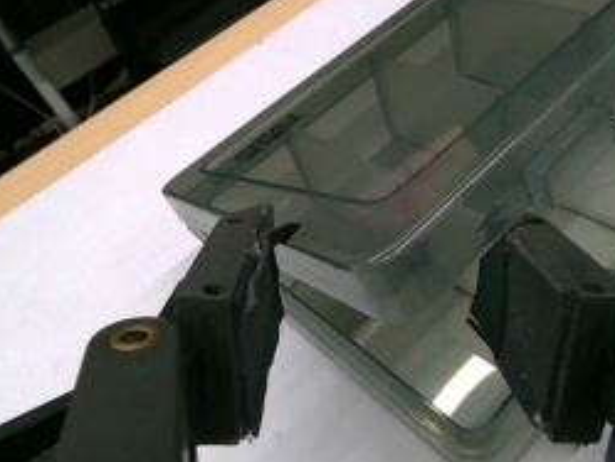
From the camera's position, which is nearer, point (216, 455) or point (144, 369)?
point (144, 369)

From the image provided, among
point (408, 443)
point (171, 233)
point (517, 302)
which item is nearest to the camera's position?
point (517, 302)

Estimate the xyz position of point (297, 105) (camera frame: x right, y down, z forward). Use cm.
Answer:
(-0.3, -4.8, 20.7)

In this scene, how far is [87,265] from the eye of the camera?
0.26 m

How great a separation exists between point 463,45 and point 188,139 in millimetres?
160

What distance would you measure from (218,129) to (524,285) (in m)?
0.24

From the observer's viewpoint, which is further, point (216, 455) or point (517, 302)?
point (216, 455)

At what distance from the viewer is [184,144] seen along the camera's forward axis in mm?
306

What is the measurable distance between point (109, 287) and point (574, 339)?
0.684 feet

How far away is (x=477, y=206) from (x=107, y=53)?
166.7 centimetres

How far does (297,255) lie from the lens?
12.2 centimetres

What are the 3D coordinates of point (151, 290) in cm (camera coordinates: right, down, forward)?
(-6.5, 2.5, 23.1)

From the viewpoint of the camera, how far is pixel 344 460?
0.15 metres

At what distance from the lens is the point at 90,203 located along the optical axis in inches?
11.62

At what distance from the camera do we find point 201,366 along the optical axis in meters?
0.08

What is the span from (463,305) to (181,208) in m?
0.10

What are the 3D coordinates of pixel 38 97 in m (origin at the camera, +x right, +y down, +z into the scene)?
(-0.832, -0.412, 1.729)

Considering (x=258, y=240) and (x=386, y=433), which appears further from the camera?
(x=386, y=433)

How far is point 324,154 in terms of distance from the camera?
195mm

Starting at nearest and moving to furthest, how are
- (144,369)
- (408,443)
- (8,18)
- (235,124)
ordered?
(144,369) < (408,443) < (235,124) < (8,18)

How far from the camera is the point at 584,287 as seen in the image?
0.244ft

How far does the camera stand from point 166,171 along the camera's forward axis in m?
0.29

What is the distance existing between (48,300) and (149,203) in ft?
0.21
